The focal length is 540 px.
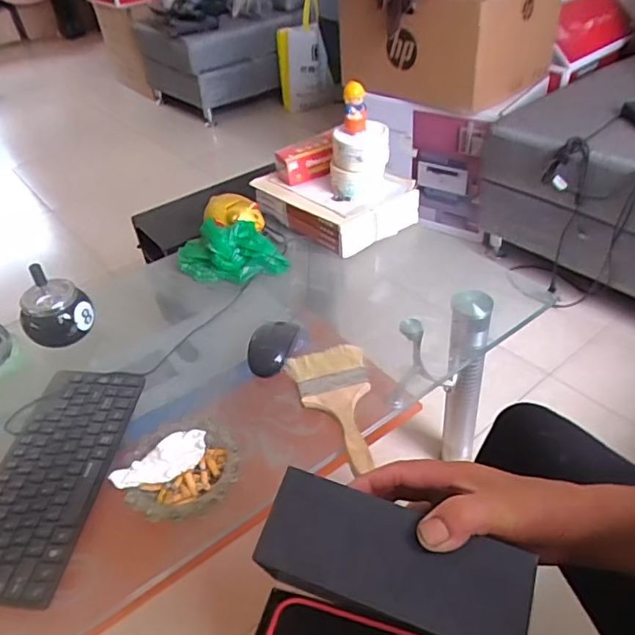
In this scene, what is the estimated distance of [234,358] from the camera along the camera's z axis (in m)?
0.878

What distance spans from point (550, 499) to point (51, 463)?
0.548 meters

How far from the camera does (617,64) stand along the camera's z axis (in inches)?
65.17

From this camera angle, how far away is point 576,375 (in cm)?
124.5

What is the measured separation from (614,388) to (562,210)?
433mm

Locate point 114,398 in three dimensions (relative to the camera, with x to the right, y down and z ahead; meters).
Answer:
(-0.267, 0.106, 0.705)

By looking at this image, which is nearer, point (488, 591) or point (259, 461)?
point (488, 591)

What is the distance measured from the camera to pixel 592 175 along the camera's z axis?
1.211 m

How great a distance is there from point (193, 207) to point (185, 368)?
40.0 centimetres

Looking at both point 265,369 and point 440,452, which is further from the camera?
point 440,452

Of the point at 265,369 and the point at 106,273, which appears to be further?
the point at 106,273

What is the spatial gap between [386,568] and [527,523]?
0.087m

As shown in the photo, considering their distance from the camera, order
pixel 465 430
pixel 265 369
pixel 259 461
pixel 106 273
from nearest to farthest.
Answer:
1. pixel 265 369
2. pixel 259 461
3. pixel 465 430
4. pixel 106 273

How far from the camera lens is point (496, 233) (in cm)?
154.1

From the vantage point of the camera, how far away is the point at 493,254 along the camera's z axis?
5.267 feet

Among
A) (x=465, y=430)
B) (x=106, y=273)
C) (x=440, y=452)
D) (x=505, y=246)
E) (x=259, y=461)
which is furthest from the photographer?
(x=106, y=273)

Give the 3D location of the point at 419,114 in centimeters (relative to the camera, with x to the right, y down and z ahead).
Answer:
(30.2, -60.5, 159.6)

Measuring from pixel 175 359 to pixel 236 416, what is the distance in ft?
0.457

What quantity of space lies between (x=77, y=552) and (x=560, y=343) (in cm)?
112.9

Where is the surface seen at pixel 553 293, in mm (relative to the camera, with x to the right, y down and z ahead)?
(634, -64, 1439)

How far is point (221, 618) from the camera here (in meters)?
0.857

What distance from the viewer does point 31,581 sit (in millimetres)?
523

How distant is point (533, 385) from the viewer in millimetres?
1239
